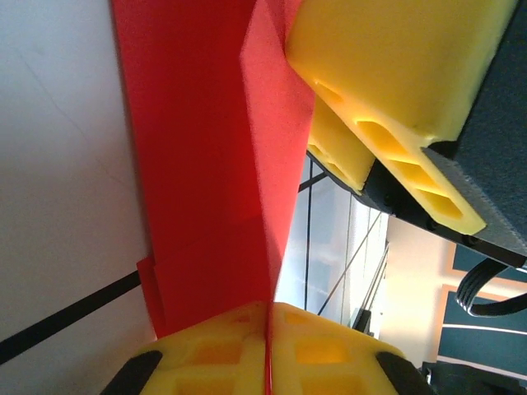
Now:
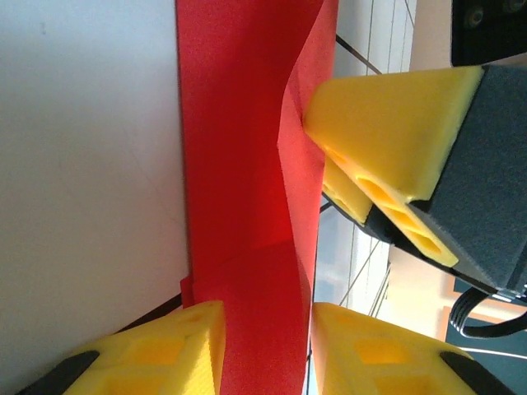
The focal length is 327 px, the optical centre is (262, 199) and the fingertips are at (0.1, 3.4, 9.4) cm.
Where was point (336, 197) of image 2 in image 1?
[328, 161]
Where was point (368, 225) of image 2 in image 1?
[366, 194]
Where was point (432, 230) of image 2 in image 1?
[456, 184]
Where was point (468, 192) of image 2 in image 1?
[507, 130]
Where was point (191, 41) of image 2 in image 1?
out of view
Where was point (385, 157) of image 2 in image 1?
[396, 85]
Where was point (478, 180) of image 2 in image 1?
[522, 114]
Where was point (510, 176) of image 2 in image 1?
out of view
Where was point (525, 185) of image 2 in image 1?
out of view
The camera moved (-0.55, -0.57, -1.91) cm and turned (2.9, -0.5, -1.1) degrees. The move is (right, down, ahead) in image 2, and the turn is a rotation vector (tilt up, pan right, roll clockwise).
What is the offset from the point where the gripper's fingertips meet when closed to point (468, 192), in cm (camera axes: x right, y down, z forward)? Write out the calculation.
Same point in image 1: (507, 130)
Lens distortion: small
With the camera's turn undone = (507, 130) rotated by (-2.9, 0.5, 1.1) degrees = (510, 151)
Parallax in x = 510 - 468 = 42 px
Pixels from centre = 510 - 262 = 248 px
Depth = (focal length * move right - pixels from centre * move ahead) / parallax = (327 * (-0.55) - 248 * (-1.91)) / 42 = (-179.85 - (-473.68)) / 42 = 293.83 / 42 = 7.0 cm
Right of the camera = (x - centre x) * depth / focal length = (468 - 262) * 7.0 / 327 = 4.4 cm
Down from the camera = (y - centre y) * depth / focal length = (192 - 199) * 7.0 / 327 = -0.1 cm
From the fingertips = (right, down, depth) - fingertips = (4.4, -0.1, 7.0) - (0.1, 3.4, 9.4) = (4.3, -3.5, -2.4) cm
Between the fingers? no
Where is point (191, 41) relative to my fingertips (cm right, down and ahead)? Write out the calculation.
Same point in image 1: out of view, so can't triangulate
Depth ~ 8.5 cm
Right of the camera = (x - centre x) * depth / focal length = (191 - 262) * 8.5 / 327 = -1.8 cm
Down from the camera = (y - centre y) * depth / focal length = (41 - 199) * 8.5 / 327 = -4.1 cm
From the fingertips = (right, down, depth) - fingertips = (-1.8, -4.1, 8.5) - (0.1, 3.4, 9.4) = (-1.9, -7.5, -0.9) cm
Between the fingers? no
